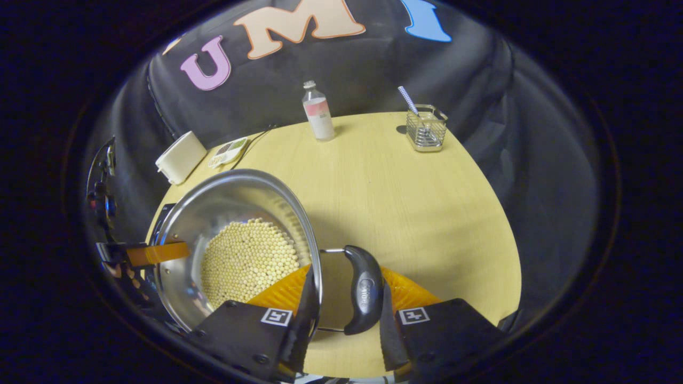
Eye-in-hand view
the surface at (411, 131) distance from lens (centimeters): 36.6
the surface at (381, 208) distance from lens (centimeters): 28.8
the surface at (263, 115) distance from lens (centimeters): 57.0
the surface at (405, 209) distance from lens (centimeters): 27.6
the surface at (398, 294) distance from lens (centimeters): 8.8
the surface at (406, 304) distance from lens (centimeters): 7.4
